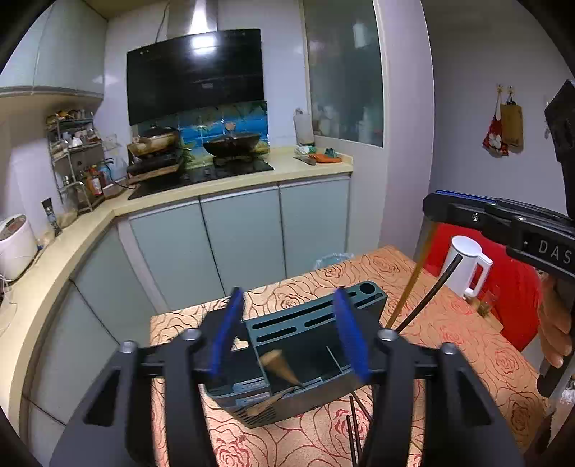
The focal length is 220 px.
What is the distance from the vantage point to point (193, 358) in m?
0.065

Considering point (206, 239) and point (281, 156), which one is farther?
point (281, 156)

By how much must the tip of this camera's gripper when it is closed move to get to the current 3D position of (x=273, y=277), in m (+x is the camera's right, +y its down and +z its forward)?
(-0.079, 0.189, 1.123)

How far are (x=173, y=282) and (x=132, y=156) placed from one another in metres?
0.855

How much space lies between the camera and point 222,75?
100.9 centimetres

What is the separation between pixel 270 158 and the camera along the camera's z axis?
1.294 metres

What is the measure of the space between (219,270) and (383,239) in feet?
2.779

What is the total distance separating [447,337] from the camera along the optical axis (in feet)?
1.039

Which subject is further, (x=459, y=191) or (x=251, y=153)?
(x=459, y=191)

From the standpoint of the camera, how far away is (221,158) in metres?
1.114

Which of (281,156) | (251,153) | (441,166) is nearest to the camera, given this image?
(251,153)

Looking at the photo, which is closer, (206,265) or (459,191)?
(206,265)

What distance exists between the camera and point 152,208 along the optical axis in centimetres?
86.3

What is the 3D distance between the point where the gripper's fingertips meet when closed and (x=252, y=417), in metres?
0.193

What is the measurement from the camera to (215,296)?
1.196 meters

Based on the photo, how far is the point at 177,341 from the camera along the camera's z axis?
0.069m

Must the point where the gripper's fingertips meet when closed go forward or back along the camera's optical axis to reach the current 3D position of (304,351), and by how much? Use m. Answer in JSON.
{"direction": "forward", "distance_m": 0.090}

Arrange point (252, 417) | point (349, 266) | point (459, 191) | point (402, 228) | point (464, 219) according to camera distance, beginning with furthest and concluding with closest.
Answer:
point (459, 191) > point (402, 228) > point (349, 266) > point (252, 417) > point (464, 219)

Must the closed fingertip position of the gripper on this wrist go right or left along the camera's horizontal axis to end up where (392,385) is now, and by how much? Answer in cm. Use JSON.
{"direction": "right", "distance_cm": 3.3}

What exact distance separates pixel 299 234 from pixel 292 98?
954 mm

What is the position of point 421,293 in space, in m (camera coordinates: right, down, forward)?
(0.309, 0.126, 0.431)

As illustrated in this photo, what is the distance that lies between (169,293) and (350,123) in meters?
1.335

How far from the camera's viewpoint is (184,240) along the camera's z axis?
979mm

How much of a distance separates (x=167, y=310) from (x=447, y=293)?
1.349 metres

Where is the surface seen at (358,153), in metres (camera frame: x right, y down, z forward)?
(0.349, -0.412, 0.984)

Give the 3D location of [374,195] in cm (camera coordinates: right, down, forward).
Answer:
(40.1, -19.6, 94.8)

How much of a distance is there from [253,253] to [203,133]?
2.772 feet
